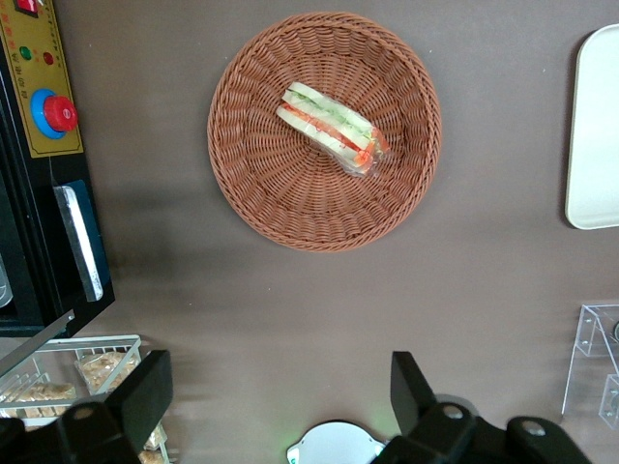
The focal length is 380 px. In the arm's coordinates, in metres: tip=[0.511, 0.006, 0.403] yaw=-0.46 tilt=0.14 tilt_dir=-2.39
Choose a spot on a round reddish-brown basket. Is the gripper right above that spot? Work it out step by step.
Round reddish-brown basket: pixel (288, 190)
Where the gripper would land: (315, 192)
Gap right in the picture ~ -0.038 m
Gap up in the picture ~ 0.002 m
Picture right, in the arm's axes = (cos(yaw), sin(yaw)) = (cos(-0.46), sin(-0.46)) = (0.896, -0.444)
Picture up, in the arm's axes = (-sin(yaw), cos(yaw)) = (0.444, 0.896)
Move = gap right * picture right + gap up * picture up = -0.038 * (0.896, -0.444) + 0.002 * (0.444, 0.896) = (-0.033, 0.019) m
Goal = tip + move = (0.511, 0.006) + (-0.033, 0.019) = (0.478, 0.025) m
Length of the move = sqrt((-0.033)**2 + 0.019**2) = 0.038 m
Lined up (within 0.02 m)? 0.038 >= 0.02, so no
